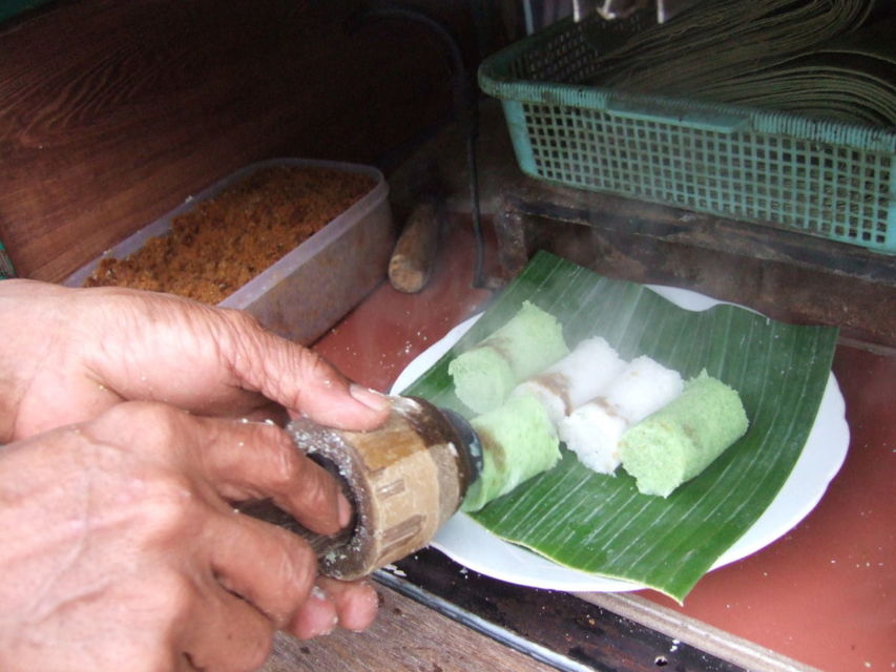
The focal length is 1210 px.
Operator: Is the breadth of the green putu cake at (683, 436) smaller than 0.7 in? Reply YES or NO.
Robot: NO
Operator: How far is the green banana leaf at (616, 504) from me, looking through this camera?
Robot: About 57.7 cm from the camera.
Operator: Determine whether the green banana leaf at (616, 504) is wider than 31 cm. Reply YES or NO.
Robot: NO
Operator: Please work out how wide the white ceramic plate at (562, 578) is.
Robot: It's about 19.0 cm across.
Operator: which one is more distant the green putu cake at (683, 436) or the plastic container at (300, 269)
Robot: the plastic container
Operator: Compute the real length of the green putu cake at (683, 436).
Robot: Maybe 6.3 cm.
